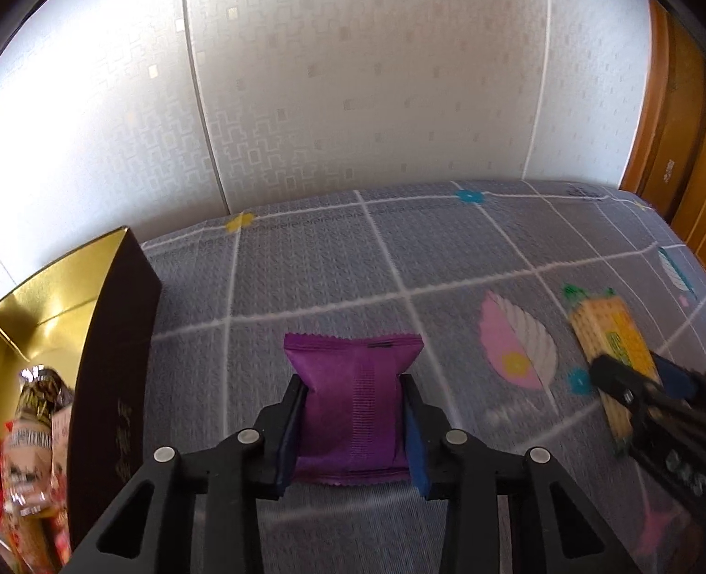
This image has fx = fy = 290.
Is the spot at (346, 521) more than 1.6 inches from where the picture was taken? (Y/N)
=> Y
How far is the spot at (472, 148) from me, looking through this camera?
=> roughly 11.6 inches
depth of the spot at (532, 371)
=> roughly 5.0 inches
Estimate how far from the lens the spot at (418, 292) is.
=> roughly 6.5 inches
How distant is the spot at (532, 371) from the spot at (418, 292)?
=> roughly 3.2 inches
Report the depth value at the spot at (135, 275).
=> roughly 5.6 inches
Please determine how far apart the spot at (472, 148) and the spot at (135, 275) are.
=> roughly 14.0 inches
